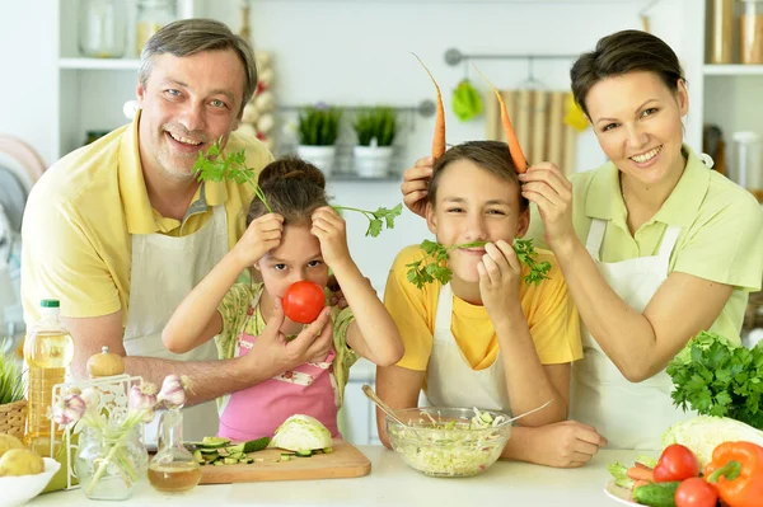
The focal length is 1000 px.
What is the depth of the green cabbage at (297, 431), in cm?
196.9
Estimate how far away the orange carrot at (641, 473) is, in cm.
170.5
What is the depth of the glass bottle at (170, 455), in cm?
174.1
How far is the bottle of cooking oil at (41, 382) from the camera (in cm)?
179.8
